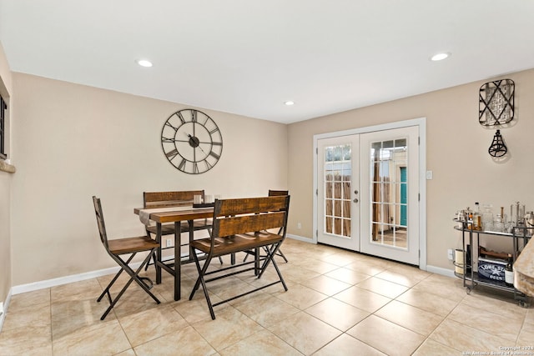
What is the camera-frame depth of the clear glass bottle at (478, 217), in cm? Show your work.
Edge pixels: (476, 201), (478, 230)
Real span parallel to the image plane ≈ 29.4 cm
Span in the image = √((478 - 476)² + (230 - 201)²) = 29 px
Focal length ≈ 270 px
Depth = focal length × real span / span in the image = 270 × 29.4 / 29 = 273.7 cm
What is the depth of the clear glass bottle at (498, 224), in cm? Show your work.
Edge pixels: (498, 214), (499, 232)
Real span parallel to the image plane ≈ 18.0 cm
Span in the image = √((499 - 498)² + (232 - 214)²) = 18 px
Depth = focal length × real span / span in the image = 270 × 18.0 / 18 = 270.0 cm
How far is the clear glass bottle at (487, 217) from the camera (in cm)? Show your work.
Edge pixels: (488, 204), (488, 231)
Real span parallel to the image plane ≈ 28.3 cm
Span in the image = 231 - 204 = 27 px
Depth = focal length × real span / span in the image = 270 × 28.3 / 27 = 283.0 cm
